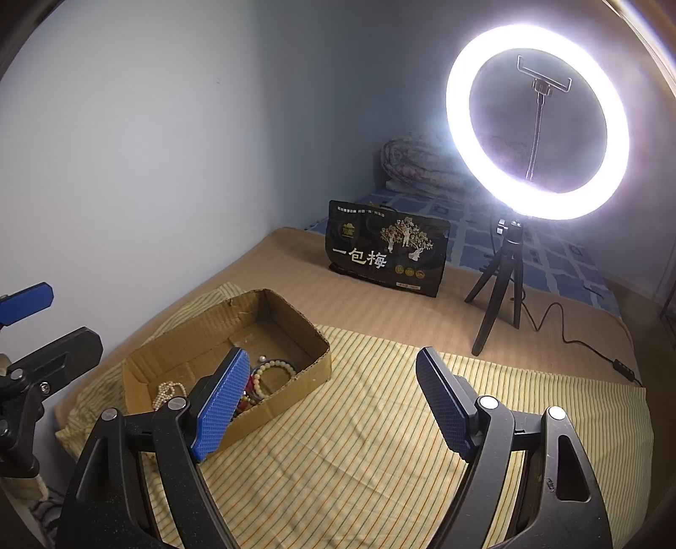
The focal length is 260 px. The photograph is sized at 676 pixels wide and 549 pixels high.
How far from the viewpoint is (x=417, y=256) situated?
0.44 meters

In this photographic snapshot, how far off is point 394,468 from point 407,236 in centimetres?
35.8

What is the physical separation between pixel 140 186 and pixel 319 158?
1.814 ft

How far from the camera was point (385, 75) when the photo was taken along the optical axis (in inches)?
36.53

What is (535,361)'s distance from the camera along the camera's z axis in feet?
1.00

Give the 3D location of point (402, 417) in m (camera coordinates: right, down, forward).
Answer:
(0.082, 0.163, 0.270)

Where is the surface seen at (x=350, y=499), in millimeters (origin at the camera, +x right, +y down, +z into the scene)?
(18, 219, 190)

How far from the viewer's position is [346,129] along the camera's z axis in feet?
2.71

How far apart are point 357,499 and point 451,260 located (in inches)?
21.71

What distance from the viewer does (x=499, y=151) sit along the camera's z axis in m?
0.25

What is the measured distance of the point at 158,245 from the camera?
1.361 ft

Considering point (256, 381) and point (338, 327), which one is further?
point (338, 327)

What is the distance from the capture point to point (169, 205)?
1.352 ft

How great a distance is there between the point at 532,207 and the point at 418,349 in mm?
256

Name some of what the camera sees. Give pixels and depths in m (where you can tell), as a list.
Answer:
- yellow striped cloth [380, 422]: 0.266 m
- inline switch [623, 366]

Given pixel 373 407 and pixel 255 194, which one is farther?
pixel 255 194

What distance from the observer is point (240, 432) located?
23.5 centimetres

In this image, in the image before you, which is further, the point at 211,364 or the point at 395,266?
the point at 395,266
